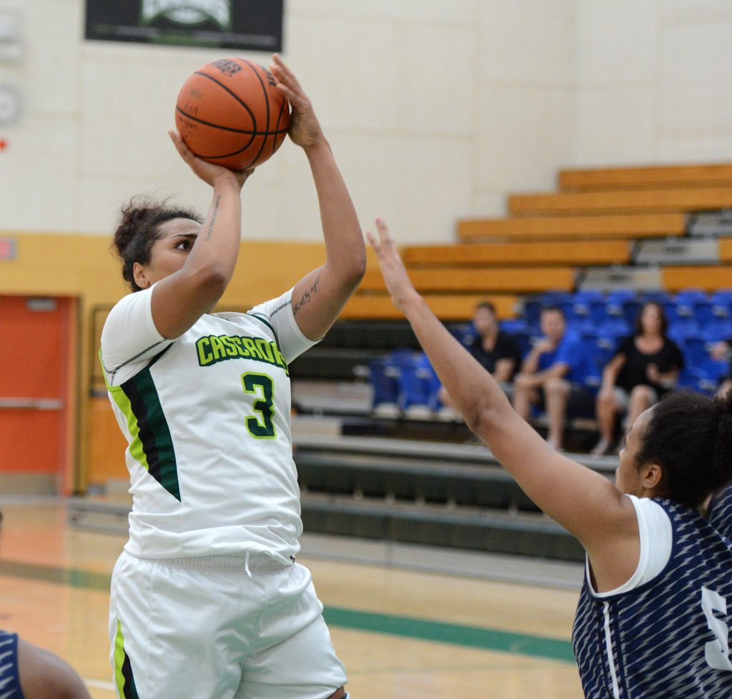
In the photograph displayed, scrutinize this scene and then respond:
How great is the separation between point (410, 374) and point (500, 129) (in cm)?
625

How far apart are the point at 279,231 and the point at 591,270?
3.33 m

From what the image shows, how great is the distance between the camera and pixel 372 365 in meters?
19.8

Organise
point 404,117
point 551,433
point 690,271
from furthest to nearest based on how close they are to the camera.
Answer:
1. point 404,117
2. point 690,271
3. point 551,433

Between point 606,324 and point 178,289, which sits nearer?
point 178,289

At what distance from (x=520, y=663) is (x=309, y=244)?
13298mm

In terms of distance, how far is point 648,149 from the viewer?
2439 cm

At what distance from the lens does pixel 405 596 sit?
44.2 feet

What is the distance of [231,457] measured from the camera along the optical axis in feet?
13.9

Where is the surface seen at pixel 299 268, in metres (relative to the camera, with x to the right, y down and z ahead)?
(-0.68, -0.82, 23.33)

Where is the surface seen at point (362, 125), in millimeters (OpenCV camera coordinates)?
(-34, -2334, 23934)

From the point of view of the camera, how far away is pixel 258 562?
4.19 m

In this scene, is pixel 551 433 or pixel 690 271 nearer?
pixel 551 433

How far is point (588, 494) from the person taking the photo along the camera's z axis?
3.42 m

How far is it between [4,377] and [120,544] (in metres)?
5.70

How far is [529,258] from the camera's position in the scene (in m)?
22.7

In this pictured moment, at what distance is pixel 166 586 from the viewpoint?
4179 mm

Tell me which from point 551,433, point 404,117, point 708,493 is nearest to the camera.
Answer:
point 708,493

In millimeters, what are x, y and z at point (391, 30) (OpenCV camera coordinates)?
(265, -3331, 23978)

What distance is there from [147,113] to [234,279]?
6.32 feet

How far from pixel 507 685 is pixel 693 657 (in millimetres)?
6289

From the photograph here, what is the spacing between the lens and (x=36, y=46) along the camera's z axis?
21.9 meters

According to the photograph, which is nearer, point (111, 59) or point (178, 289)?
point (178, 289)
